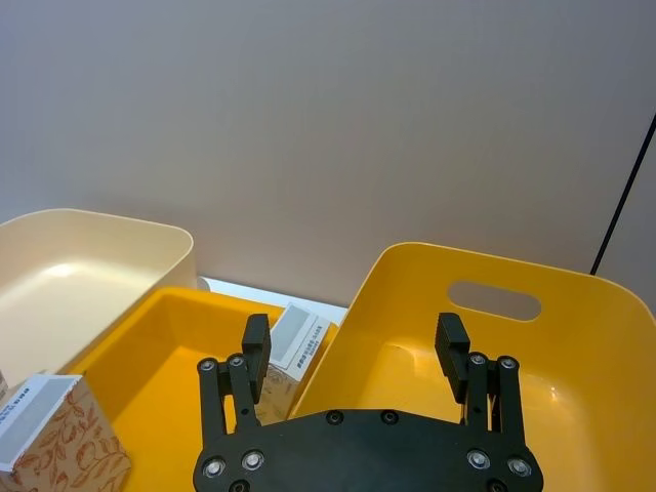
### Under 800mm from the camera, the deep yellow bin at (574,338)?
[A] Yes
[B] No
A

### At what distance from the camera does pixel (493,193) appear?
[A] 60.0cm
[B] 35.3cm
B

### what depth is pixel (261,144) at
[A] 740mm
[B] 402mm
B

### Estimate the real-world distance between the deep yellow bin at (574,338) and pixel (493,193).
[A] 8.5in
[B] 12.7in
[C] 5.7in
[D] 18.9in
C

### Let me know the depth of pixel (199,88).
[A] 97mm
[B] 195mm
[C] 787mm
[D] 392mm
D

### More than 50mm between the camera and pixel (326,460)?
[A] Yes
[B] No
A

